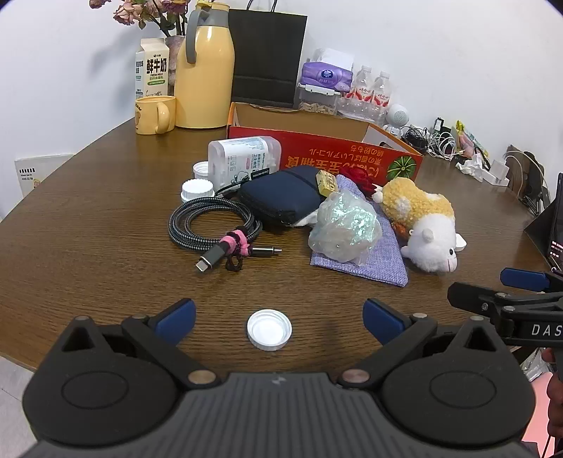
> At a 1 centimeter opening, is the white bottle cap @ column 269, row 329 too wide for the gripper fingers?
Yes.
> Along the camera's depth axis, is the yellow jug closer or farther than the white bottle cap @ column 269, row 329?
farther
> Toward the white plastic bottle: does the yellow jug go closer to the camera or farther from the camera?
closer
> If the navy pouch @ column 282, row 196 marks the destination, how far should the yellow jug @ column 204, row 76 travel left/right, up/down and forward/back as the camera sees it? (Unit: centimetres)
16.7 to the right; 30.8 down; 22.1 back
